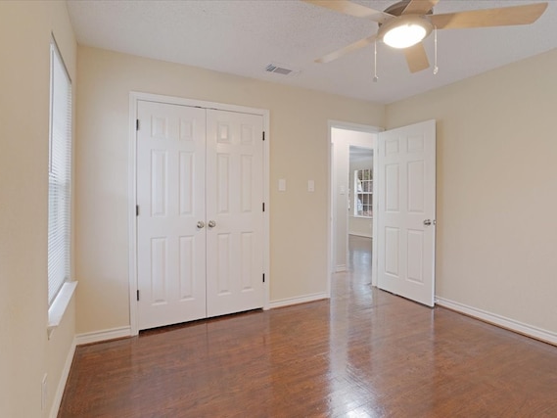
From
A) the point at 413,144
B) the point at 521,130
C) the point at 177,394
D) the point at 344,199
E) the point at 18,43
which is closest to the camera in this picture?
the point at 18,43

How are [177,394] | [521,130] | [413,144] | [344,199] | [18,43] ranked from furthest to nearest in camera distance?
[344,199]
[413,144]
[521,130]
[177,394]
[18,43]

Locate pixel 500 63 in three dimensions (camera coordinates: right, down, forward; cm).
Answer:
(205, -135, 291)

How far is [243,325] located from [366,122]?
9.49ft

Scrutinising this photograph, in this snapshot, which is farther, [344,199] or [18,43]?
[344,199]

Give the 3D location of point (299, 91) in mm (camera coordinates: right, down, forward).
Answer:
(233, -1337, 3557)

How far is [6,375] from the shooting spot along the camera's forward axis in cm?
104

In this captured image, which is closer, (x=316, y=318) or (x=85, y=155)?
(x=85, y=155)

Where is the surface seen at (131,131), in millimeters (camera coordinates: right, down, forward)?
(-1281, -674, 2708)

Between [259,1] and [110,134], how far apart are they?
1.62m

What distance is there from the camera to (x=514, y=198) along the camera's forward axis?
291 cm

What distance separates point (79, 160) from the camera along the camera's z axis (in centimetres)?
252

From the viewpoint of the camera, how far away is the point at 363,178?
9.54 meters

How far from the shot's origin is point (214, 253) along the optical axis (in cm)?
311

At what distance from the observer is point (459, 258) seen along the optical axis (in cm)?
339

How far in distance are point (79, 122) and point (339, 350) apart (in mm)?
2781

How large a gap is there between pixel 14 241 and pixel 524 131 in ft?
12.1

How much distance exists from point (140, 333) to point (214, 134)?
6.43ft

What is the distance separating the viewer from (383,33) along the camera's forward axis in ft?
5.51

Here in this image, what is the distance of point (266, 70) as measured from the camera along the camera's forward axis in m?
3.07

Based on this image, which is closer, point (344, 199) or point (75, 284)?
point (75, 284)

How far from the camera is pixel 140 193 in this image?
2.75 meters

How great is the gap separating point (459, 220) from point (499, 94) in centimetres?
129
